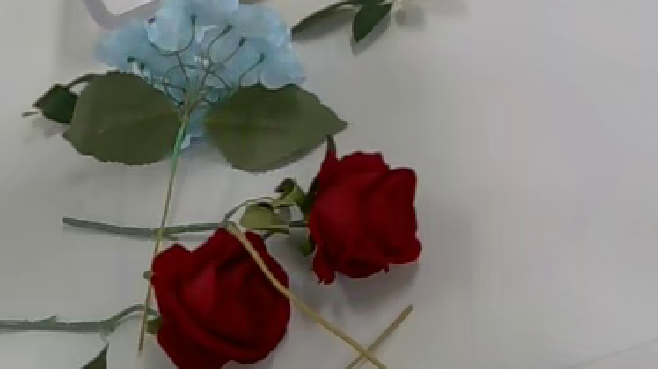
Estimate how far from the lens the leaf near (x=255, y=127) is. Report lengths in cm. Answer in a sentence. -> The distance from the camera to the leaf near (x=255, y=127) is 54.3 centimeters.
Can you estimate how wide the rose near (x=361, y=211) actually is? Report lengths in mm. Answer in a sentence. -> In reality, the rose near (x=361, y=211) is 67 millimeters wide.
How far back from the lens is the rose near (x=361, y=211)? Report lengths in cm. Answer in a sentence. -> In this image, the depth of the rose near (x=361, y=211) is roughly 42.7 centimeters.
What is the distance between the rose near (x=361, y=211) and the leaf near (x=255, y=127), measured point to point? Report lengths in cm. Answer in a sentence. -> In the real scene, the rose near (x=361, y=211) and the leaf near (x=255, y=127) are separated by 15.0 centimeters, point to point.
